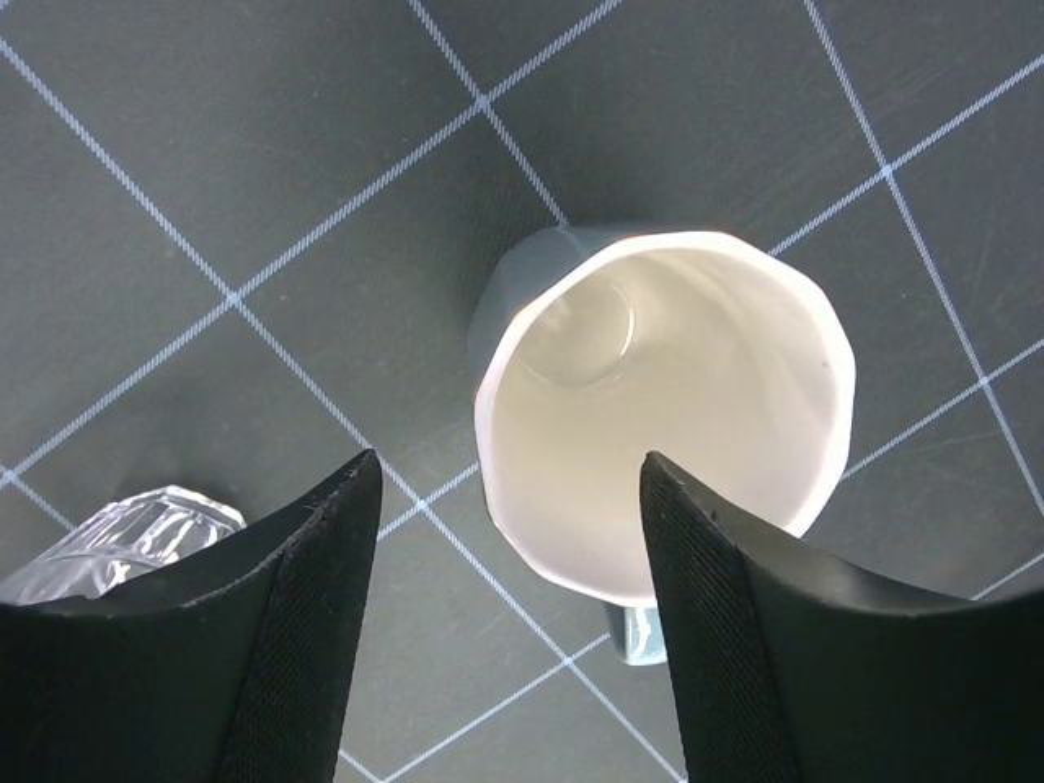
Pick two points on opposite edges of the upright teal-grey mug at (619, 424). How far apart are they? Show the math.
Physical size ≈ 7.7 cm
Opposite edges: (500, 533), (792, 269)
Apparent size = √((792 − 500)² + (533 − 269)²) = 394 px
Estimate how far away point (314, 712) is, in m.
0.10
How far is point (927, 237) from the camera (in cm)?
24.6
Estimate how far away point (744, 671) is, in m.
0.09
